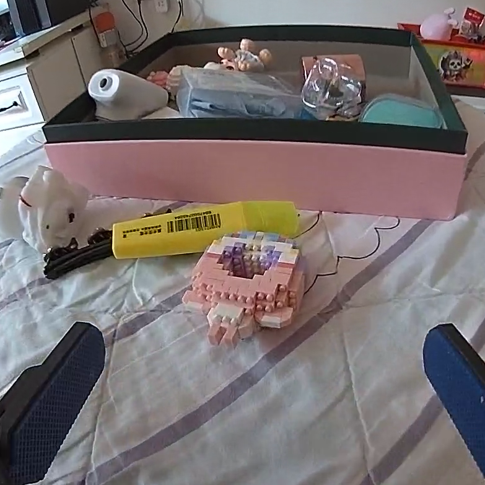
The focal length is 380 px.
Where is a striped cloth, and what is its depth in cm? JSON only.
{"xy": [300, 461], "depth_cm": 12.3}
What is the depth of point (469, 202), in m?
0.220
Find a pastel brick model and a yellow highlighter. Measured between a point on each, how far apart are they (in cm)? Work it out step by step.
Pastel brick model: at (249, 280), depth ≈ 16.8 cm
Yellow highlighter: at (191, 229), depth ≈ 20.3 cm
Offset in the image plane ≈ 3.9 cm
Depth offset = 20.3 − 16.8 = 3.5 cm
Straight-line distance = √(offset in the image plane² + depth offset²) = √(3.9² + 3.5²) = 5.2 cm
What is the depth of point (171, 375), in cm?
15.6
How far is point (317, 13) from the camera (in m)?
1.230
